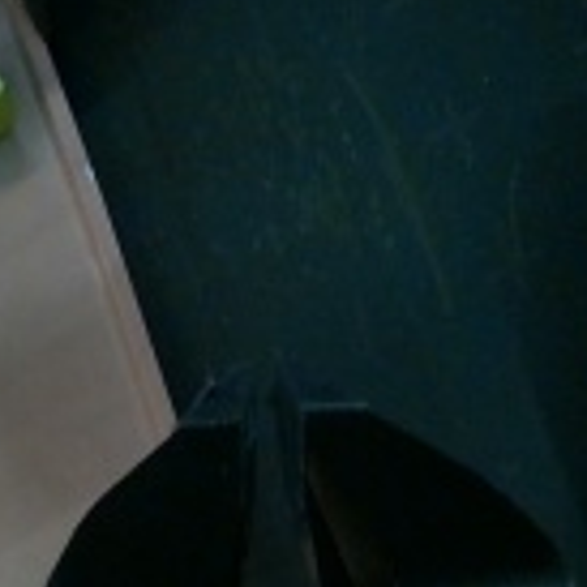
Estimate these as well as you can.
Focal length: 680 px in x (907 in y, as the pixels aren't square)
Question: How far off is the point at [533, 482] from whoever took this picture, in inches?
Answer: 8.3 inches.

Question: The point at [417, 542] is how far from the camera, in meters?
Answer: 0.080 meters.

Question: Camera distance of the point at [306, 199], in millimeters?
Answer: 228 millimeters.

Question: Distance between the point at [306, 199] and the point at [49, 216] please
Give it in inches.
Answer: 3.6 inches.

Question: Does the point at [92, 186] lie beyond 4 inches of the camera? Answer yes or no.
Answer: Yes.

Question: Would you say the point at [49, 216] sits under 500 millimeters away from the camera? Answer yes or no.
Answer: Yes.

